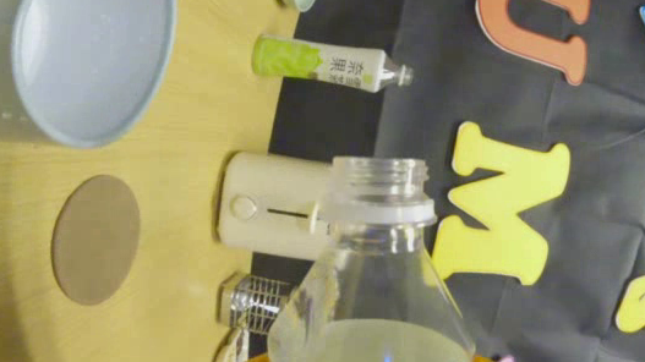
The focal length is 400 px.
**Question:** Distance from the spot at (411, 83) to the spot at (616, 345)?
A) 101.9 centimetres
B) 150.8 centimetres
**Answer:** A) 101.9 centimetres

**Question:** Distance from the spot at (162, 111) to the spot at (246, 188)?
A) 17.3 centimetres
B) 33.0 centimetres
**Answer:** A) 17.3 centimetres

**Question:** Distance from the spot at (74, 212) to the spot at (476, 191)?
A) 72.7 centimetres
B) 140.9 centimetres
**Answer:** A) 72.7 centimetres

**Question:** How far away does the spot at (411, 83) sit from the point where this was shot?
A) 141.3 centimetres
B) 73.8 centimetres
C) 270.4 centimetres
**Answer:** B) 73.8 centimetres

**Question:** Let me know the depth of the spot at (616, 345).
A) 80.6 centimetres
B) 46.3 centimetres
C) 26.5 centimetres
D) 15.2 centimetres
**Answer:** A) 80.6 centimetres

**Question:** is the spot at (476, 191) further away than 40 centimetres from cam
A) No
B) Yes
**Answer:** B) Yes

